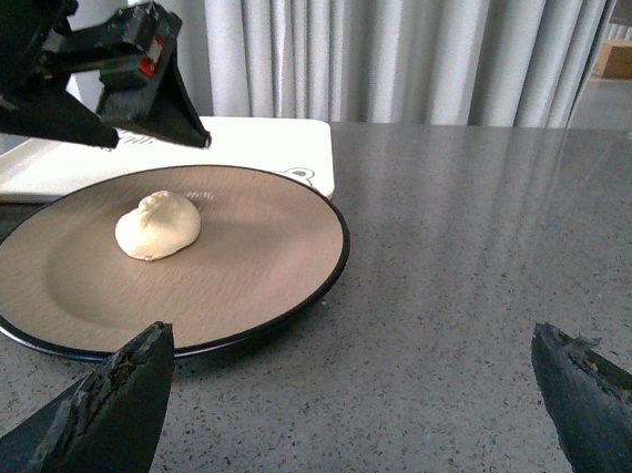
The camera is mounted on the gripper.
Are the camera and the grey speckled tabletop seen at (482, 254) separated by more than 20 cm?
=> yes
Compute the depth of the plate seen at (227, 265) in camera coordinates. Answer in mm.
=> about 300 mm
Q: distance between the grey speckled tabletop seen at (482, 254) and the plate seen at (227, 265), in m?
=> about 0.210 m
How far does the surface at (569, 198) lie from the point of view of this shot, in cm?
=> about 47.1 cm
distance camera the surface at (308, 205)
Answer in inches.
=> about 13.2 in
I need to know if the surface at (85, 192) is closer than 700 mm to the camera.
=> yes
